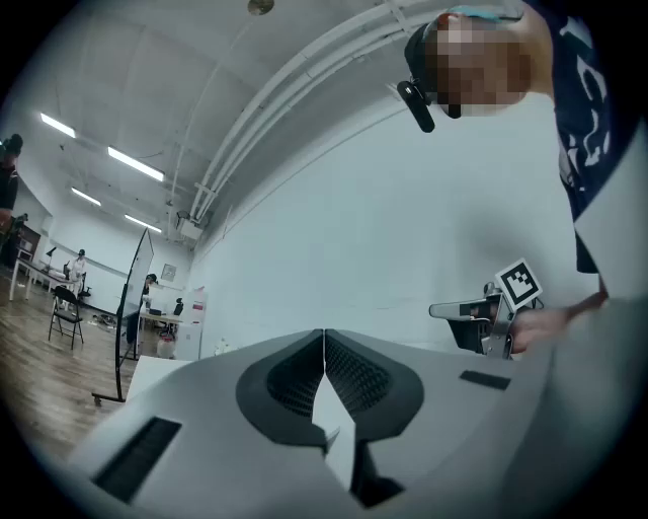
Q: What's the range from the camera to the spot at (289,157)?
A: 1290 mm.
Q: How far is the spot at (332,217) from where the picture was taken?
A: Approximately 684 mm.
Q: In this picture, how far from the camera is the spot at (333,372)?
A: 94 mm or so.
